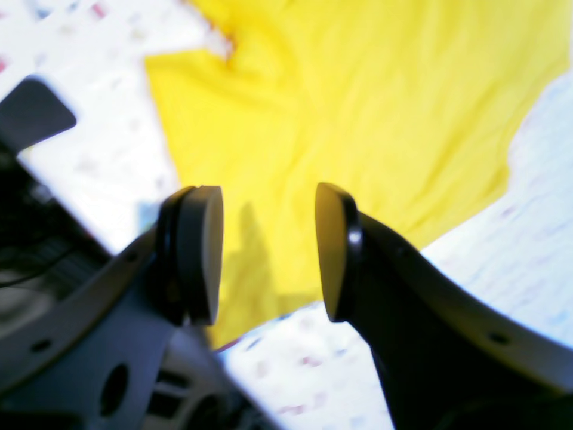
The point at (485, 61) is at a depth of 372 mm.
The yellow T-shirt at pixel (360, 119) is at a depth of 286 mm.
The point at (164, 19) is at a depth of 217 mm.
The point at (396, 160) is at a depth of 305 mm.
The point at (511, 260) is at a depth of 392 mm.
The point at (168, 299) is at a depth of 86 mm.
